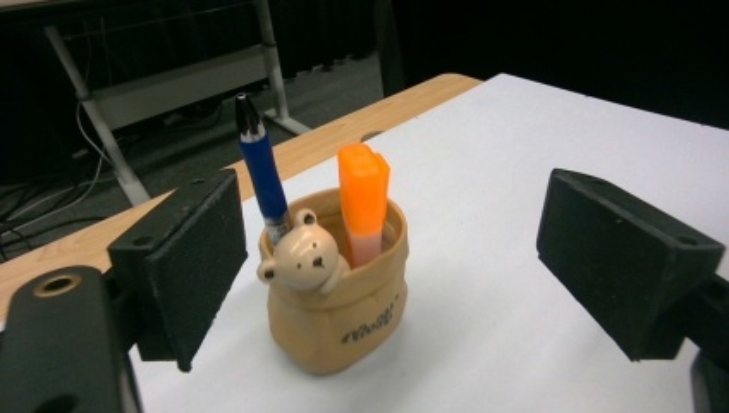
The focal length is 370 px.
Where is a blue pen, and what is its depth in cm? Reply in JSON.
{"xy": [253, 141], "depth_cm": 13.6}
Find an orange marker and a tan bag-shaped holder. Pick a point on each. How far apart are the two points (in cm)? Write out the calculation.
Orange marker: pixel (363, 164), depth: about 15.7 cm
Tan bag-shaped holder: pixel (330, 327), depth: about 18.7 cm
Offset across the image: about 8.0 cm
Depth offset = 18.7 - 15.7 = 3.0 cm
Straight-line distance = sqrt(offset across the image^2 + depth offset^2) = sqrt(8.0^2 + 3.0^2) = 8.5 cm
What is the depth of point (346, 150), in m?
0.17
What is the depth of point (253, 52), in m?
1.67
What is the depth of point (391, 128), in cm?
48.3
